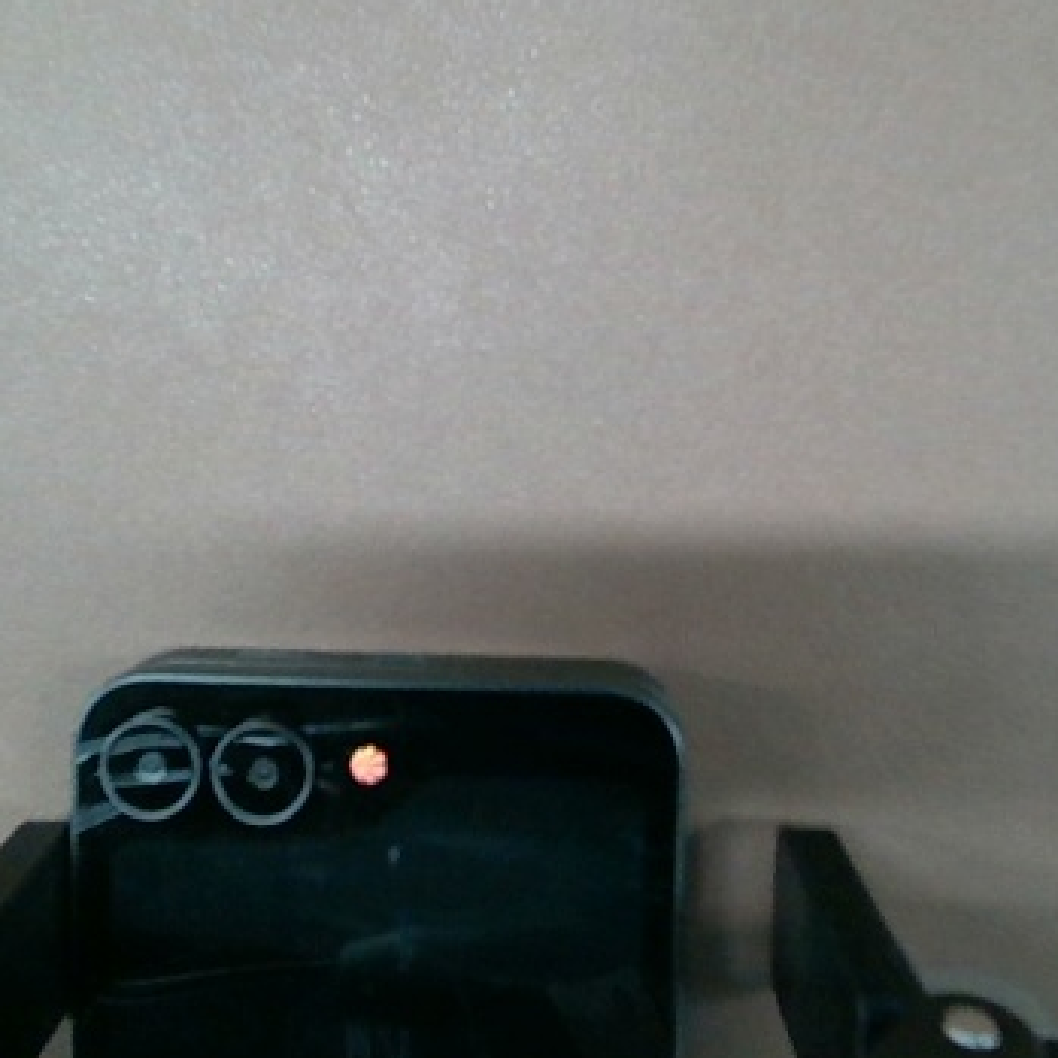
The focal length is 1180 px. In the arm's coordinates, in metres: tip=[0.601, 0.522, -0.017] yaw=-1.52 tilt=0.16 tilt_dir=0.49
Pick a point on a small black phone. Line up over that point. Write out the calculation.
Small black phone: at (380, 907)
Where the gripper would land: (439, 856)
Gap right in the image ≈ -0.003 m
Gap up in the image ≈ 0.004 m
Image right, in the arm's axes = (cos(yaw), sin(yaw)) = (cos(-1.52), sin(-1.52)) = (0.051, -0.999)
Image up, in the arm's axes = (-sin(yaw), cos(yaw)) = (0.999, 0.051)
Move = gap right · image right + gap up · image up = -0.003 · (0.051, -0.999) + 0.004 · (0.999, 0.051) = (0.004, 0.003) m
Goal = tip + move = (0.601, 0.522) + (0.004, 0.003) = (0.605, 0.525) m
Length of the move = √(0.004² + 0.003²) = 0.005 m
Already lined up (within 0.02 m)? 0.005 < 0.02, so yes
